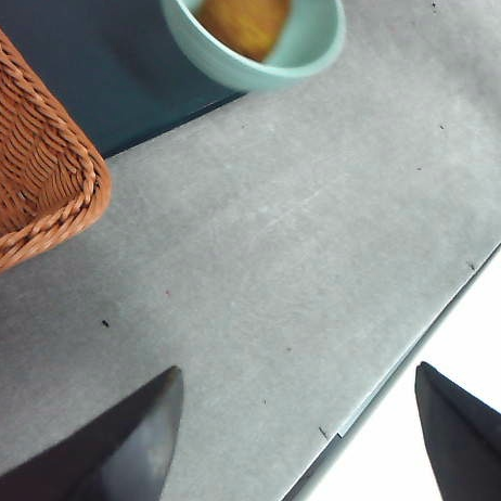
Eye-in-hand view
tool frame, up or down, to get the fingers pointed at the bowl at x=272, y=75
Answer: Up
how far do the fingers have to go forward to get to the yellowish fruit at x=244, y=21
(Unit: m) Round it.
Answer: 0.31 m
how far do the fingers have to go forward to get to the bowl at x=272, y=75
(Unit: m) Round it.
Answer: 0.26 m
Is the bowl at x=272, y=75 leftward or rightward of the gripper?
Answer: Left
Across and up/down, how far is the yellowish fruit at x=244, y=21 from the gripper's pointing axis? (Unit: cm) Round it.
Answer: Left by 4 cm, up by 11 cm
